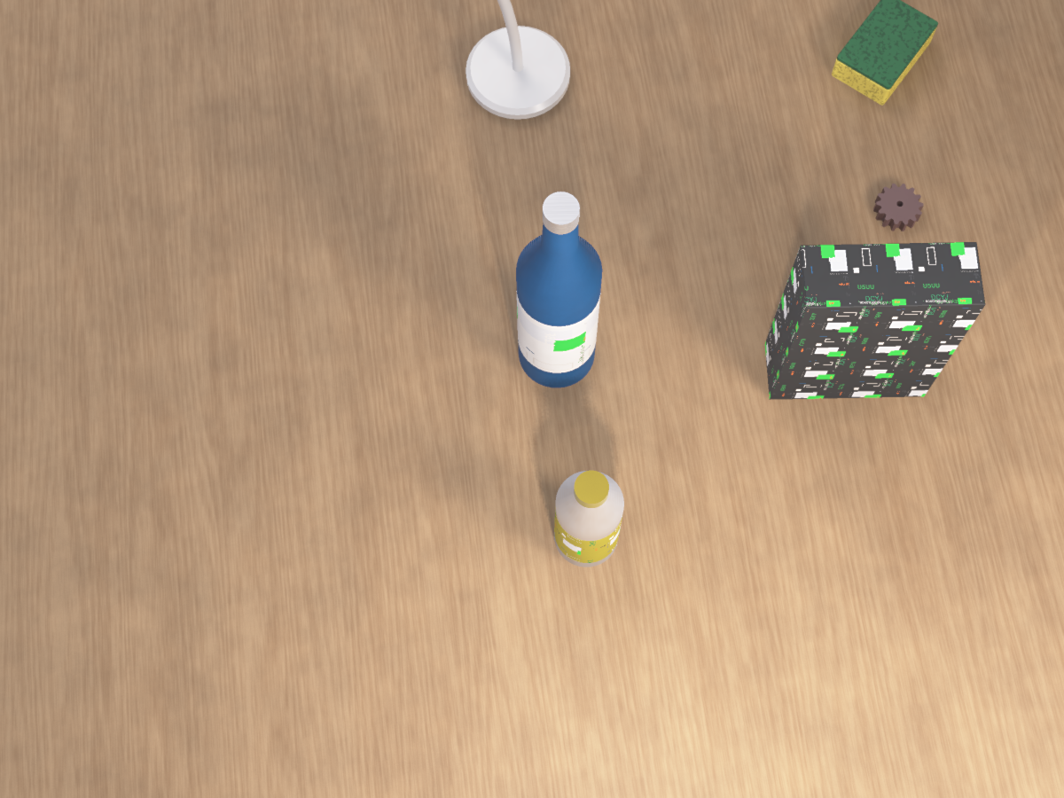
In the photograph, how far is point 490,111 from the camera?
1.584 metres

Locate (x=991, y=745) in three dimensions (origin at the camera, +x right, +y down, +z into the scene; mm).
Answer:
(415, 312, 1355)

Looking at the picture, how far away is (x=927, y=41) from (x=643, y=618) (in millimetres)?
690

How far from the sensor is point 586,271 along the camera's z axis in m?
1.291

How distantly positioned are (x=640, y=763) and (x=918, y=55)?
79.9cm

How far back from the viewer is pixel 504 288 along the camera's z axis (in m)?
1.519

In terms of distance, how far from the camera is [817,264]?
1.286 metres

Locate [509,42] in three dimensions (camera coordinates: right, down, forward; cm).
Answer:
(-2.3, -36.8, 154.7)

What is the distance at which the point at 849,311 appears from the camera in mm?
1280

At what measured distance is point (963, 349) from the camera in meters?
1.493

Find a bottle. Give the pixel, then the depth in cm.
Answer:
(558, 298), 129.7 cm

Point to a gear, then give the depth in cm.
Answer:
(898, 207), 153.4 cm

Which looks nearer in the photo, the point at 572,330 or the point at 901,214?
the point at 572,330

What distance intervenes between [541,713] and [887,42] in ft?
2.575

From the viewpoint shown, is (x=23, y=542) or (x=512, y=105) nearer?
(x=23, y=542)

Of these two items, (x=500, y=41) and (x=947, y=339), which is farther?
(x=500, y=41)

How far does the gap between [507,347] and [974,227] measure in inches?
19.54

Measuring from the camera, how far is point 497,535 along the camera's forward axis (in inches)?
56.16

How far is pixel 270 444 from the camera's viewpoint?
1460mm
